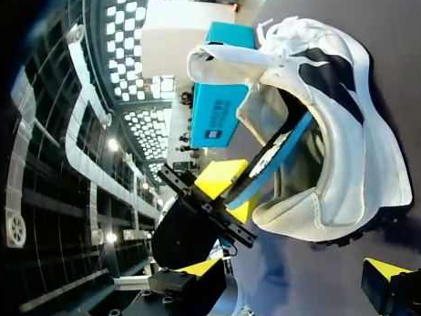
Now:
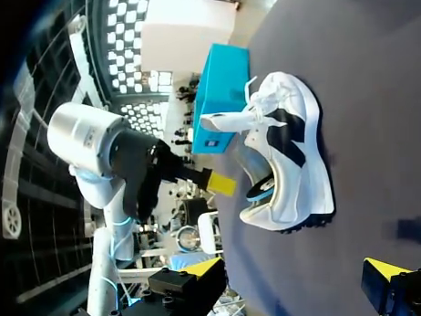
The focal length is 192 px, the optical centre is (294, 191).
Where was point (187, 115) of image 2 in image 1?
[191, 120]
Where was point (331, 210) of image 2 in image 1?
[408, 199]
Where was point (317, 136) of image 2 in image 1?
[371, 91]
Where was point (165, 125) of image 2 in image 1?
[169, 131]
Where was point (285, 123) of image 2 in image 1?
[326, 62]
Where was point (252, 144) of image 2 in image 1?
[276, 81]
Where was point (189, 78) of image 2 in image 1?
[192, 82]
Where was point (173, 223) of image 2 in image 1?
hidden
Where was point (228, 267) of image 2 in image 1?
[237, 278]
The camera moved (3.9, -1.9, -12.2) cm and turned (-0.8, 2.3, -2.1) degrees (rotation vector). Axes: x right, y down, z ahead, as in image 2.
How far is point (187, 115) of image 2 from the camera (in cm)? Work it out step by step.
Same point in image 1: (191, 120)
Lens distortion: too large to triangulate
Depth by eye ≈ 579.3 cm
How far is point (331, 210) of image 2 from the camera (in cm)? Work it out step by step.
Same point in image 1: (408, 199)
Lens distortion: too large to triangulate
Depth by eye ≈ 26.9 cm
